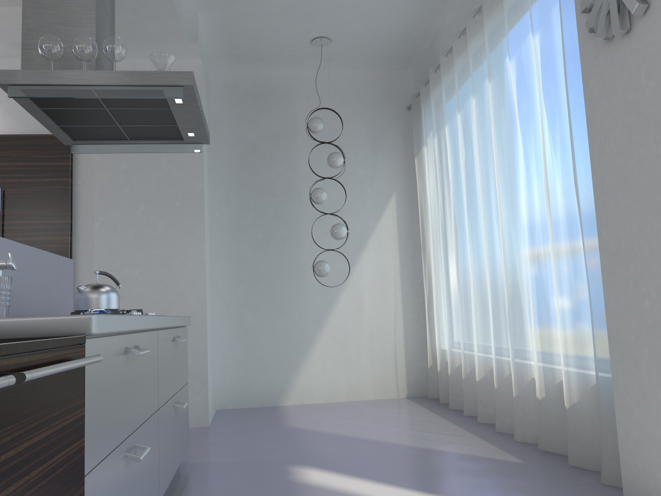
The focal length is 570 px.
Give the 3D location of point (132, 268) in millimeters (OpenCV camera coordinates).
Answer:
(-1677, 178, 4852)

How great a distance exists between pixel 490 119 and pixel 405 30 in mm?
1703

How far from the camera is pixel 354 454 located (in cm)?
359

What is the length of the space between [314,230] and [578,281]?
10.7ft

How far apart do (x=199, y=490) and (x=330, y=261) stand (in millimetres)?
3237

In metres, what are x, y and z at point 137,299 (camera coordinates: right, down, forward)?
(-1.63, 0.43, 4.83)

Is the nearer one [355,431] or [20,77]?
[20,77]

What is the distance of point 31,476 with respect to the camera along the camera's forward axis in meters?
1.14

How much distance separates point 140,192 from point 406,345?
301 cm

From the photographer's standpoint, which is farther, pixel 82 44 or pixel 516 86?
pixel 516 86

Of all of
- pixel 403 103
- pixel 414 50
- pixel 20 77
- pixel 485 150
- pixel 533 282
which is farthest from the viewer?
pixel 403 103

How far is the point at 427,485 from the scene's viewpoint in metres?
2.90

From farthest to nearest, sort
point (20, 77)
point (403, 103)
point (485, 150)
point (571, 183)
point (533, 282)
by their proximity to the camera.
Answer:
point (403, 103)
point (485, 150)
point (533, 282)
point (571, 183)
point (20, 77)

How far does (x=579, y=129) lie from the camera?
2.93m

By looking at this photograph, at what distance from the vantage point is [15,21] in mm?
4682

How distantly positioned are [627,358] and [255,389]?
12.7ft

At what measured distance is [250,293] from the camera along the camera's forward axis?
5800 millimetres

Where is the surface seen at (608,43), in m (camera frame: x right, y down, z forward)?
(1.26, -0.93, 2.60)

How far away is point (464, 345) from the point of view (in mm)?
4687

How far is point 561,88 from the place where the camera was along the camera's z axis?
10.5ft

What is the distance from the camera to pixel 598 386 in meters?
2.80

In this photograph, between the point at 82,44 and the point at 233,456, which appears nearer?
the point at 82,44

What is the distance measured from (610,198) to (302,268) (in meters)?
3.66
